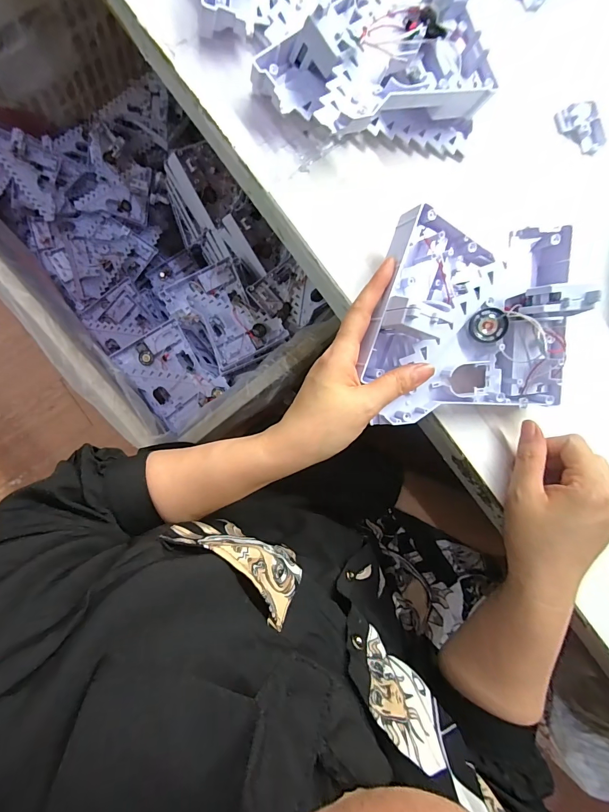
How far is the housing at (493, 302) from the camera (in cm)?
27.0
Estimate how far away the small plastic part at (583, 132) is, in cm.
33.6
